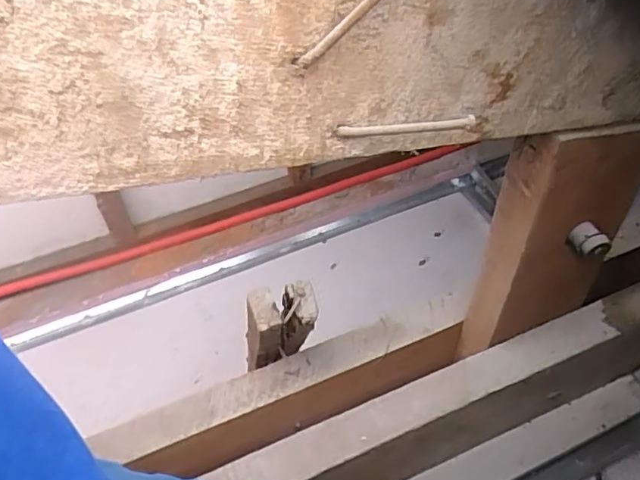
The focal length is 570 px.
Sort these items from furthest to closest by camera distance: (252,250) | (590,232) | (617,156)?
(252,250)
(590,232)
(617,156)

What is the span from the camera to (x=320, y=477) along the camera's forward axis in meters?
0.524

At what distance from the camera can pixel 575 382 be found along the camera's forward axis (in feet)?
2.102

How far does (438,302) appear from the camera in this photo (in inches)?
26.14

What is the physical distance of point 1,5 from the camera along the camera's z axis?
0.205 meters

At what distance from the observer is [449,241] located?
1.361 m

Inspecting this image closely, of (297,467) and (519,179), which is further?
(297,467)

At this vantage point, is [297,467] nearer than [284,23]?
No

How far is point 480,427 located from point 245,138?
0.468m

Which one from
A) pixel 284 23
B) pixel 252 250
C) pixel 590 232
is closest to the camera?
pixel 284 23

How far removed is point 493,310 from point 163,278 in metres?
0.920

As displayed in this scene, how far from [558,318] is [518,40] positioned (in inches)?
15.00

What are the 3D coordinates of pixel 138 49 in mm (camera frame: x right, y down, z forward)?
(-77, -80, 236)

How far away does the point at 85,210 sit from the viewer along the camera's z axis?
122.7cm

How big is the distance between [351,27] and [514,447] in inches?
36.38

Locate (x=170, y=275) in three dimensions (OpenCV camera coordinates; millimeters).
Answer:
(-345, 81, 1318)

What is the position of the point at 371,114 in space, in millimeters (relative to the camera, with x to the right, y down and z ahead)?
(28, -70, 313)

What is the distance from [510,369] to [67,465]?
44.3 cm

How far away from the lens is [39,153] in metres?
0.250

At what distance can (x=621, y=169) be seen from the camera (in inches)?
18.28

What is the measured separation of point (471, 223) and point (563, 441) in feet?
1.738

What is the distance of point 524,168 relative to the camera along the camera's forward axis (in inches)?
17.71

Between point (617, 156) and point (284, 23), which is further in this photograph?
point (617, 156)
